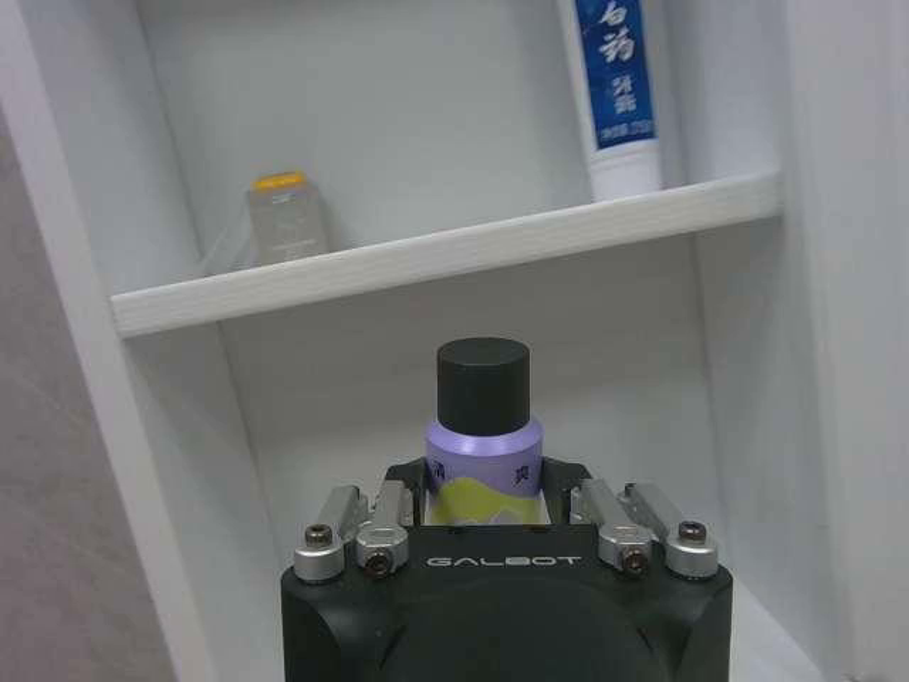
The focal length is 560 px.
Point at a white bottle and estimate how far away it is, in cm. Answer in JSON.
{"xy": [604, 29], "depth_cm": 23.8}
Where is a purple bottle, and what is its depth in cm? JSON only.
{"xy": [485, 439], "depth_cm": 19.6}
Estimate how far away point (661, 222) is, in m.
0.21
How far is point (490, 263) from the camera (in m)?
0.21
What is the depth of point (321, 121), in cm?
28.8
